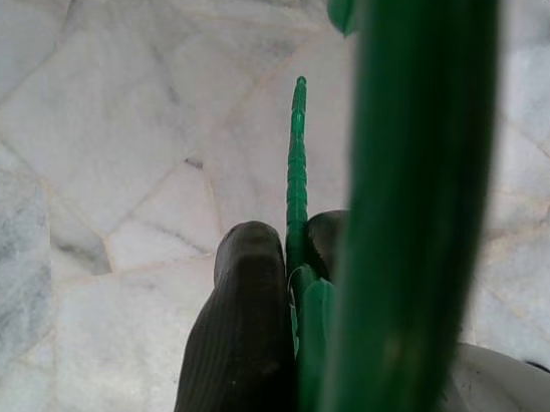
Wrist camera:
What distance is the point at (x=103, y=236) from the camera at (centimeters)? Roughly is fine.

roughly 69 cm

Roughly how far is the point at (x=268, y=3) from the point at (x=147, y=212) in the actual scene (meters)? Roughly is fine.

roughly 0.42 m

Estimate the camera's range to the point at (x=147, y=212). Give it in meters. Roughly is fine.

roughly 0.69 m

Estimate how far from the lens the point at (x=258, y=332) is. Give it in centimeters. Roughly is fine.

roughly 7 cm

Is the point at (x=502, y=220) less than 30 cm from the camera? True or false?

false

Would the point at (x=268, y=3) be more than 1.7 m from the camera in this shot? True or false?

false

